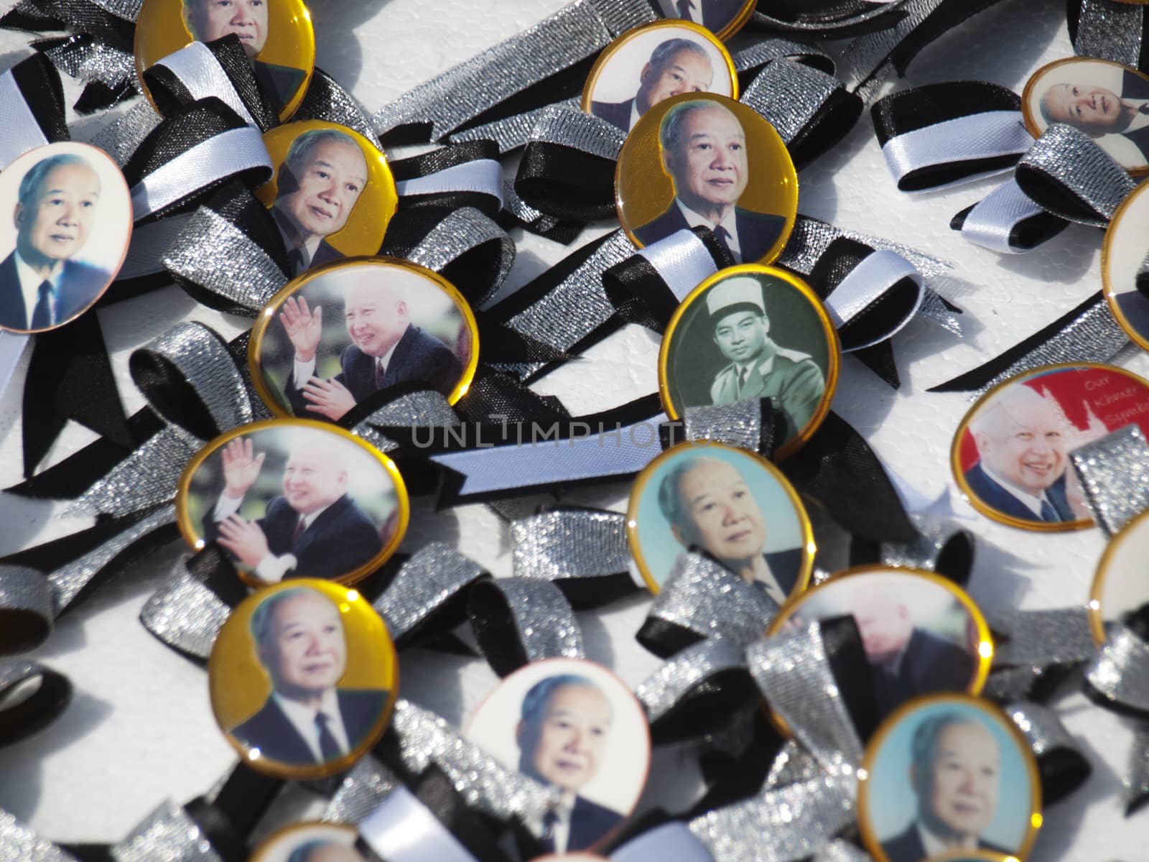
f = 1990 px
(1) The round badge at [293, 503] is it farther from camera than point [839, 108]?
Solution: Nope
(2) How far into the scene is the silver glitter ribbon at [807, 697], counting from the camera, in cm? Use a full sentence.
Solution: The photo places the silver glitter ribbon at [807, 697] at a depth of 36.1 cm.
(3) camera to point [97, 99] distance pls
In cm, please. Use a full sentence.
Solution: The range from the camera to point [97, 99] is 47.8 cm.
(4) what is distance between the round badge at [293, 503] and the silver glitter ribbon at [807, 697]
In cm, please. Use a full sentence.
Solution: The straight-line distance between the round badge at [293, 503] and the silver glitter ribbon at [807, 697] is 10.8 cm.
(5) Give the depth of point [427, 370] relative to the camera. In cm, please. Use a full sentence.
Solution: Measured from the camera, point [427, 370] is 42.0 cm away.
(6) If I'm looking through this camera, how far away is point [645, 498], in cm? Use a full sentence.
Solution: From the viewpoint of this photo, point [645, 498] is 39.0 cm away.
